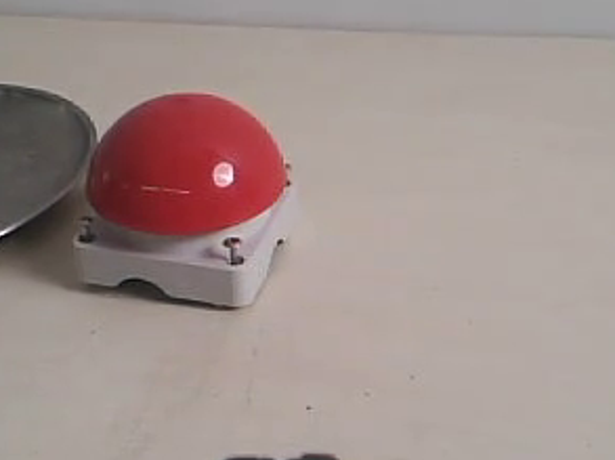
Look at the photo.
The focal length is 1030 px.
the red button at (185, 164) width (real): 9 centimeters.
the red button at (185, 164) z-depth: 44 centimeters.
